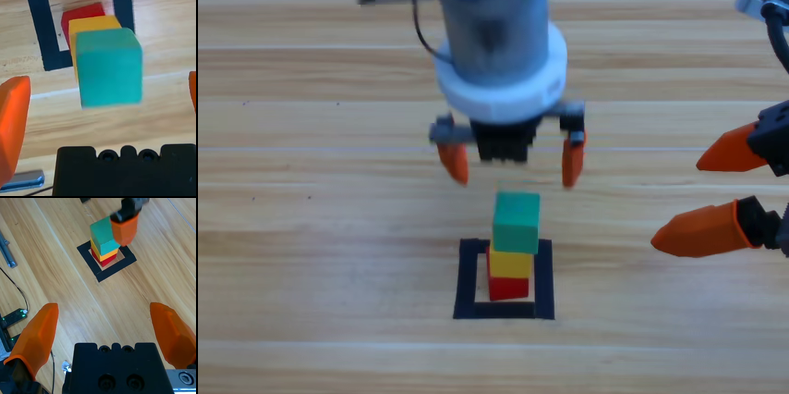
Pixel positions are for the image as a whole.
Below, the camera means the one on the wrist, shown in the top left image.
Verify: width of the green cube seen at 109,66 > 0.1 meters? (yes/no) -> no
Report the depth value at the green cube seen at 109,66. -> roughly 16.4 centimeters
